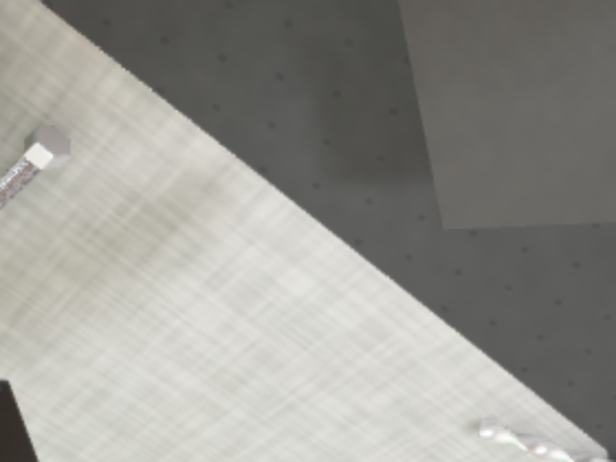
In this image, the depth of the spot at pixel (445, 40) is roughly 182 mm.
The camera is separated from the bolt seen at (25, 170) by 299 mm.
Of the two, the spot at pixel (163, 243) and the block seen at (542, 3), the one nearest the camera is the block seen at (542, 3).
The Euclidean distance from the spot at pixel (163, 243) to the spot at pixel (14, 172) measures 56 mm.
